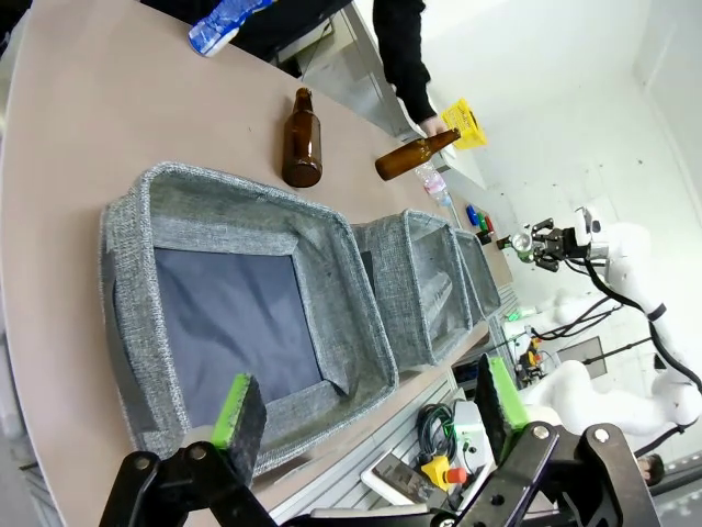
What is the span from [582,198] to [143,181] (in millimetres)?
3503

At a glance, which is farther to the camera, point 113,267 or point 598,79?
point 598,79

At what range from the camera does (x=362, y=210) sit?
0.703 m

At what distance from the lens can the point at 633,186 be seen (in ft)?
8.902

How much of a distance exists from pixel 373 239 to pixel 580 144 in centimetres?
328.2

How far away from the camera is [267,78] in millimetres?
582

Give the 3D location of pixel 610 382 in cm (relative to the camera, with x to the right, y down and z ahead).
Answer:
(225.3, 98.4, 285.0)

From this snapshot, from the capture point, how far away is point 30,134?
0.234m

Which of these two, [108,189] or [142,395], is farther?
[108,189]

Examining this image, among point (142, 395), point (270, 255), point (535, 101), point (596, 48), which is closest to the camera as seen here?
point (142, 395)

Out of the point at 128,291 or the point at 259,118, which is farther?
the point at 259,118

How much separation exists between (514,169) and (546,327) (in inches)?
73.07

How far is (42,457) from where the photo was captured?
0.179m

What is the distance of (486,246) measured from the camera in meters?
2.332

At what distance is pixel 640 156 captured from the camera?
8.739 ft

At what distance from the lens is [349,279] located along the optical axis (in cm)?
47.6

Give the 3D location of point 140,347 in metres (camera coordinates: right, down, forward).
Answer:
(-0.138, 0.051, 0.234)

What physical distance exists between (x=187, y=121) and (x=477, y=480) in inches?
42.18

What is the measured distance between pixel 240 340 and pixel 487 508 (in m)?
0.328

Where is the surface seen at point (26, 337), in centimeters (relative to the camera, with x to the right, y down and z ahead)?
(-21.7, 4.6, 20.0)

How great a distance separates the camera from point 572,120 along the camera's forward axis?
2958mm

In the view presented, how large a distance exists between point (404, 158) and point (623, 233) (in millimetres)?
556

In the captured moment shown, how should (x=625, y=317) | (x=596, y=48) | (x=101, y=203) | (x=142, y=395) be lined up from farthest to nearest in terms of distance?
(x=625, y=317) → (x=596, y=48) → (x=101, y=203) → (x=142, y=395)
